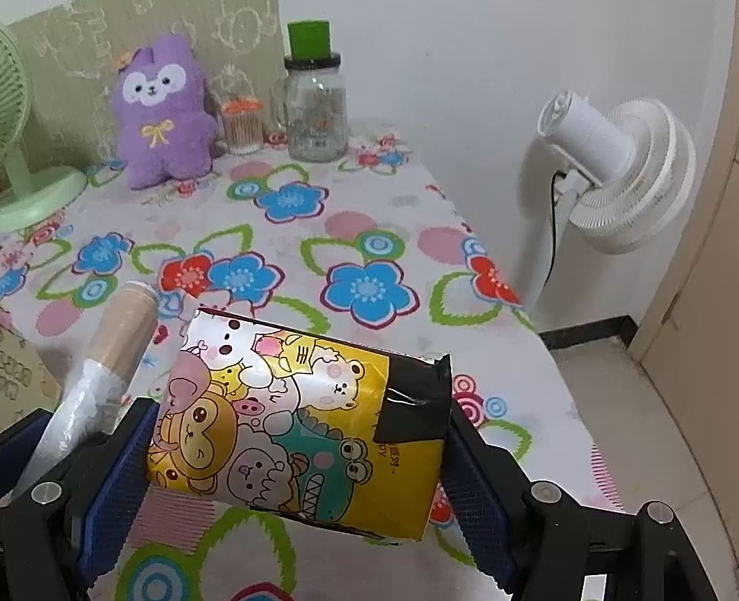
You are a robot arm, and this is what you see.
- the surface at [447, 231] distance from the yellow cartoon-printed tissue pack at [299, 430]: 363 millimetres
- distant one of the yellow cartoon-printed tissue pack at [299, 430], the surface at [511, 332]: the surface at [511, 332]
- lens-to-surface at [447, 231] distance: 431 millimetres
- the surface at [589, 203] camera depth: 650 millimetres
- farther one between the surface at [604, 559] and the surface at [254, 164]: the surface at [254, 164]
